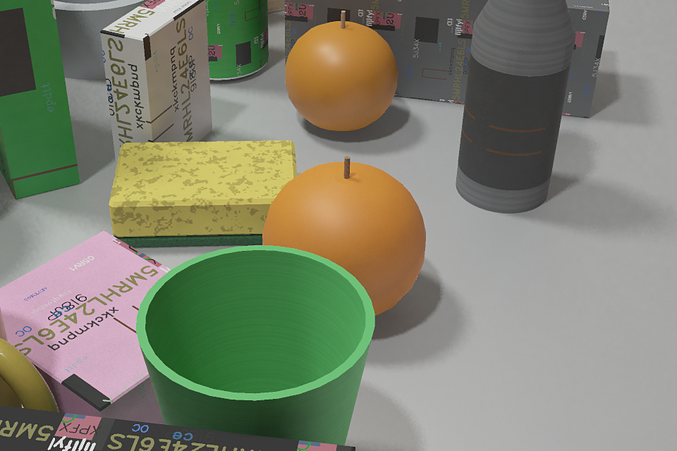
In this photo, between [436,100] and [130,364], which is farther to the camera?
[436,100]

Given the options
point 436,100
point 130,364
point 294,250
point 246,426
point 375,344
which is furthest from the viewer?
point 436,100

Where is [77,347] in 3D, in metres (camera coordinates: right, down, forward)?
(-0.104, 0.048, 0.393)

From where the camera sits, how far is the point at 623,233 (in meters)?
0.523

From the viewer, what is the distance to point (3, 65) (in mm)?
491

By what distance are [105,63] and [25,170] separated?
71 mm

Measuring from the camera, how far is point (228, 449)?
0.298 meters

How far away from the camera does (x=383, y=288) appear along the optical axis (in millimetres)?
426

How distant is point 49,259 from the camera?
1.611 feet

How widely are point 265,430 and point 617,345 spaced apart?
0.205m

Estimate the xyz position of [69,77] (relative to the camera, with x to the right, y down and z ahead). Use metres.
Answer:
(-0.177, -0.097, 0.651)

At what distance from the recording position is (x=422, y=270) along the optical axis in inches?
19.38

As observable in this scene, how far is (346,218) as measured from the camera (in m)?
0.417

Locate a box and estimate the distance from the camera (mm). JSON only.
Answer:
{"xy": [159, 73], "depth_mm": 526}

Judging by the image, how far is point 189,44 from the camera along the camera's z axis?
0.548 m

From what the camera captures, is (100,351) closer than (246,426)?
No

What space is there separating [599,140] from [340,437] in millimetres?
331

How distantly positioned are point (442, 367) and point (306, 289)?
99mm
